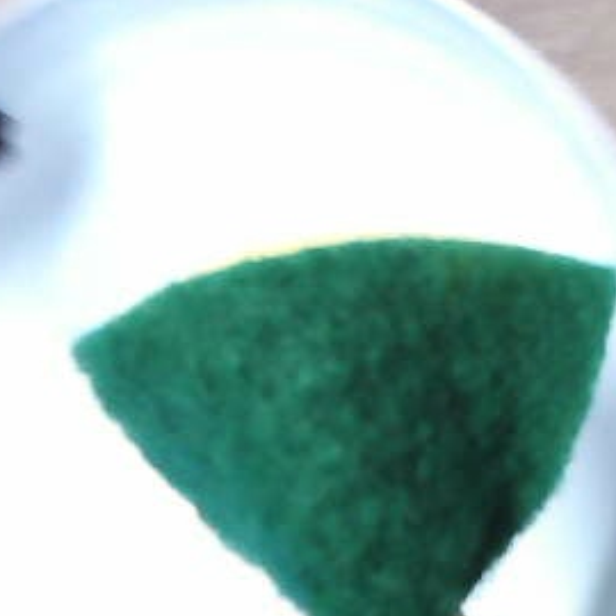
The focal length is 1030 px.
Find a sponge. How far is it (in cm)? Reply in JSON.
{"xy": [363, 409], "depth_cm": 9.8}
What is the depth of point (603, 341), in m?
0.123
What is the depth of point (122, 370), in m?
0.107
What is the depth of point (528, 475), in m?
0.108
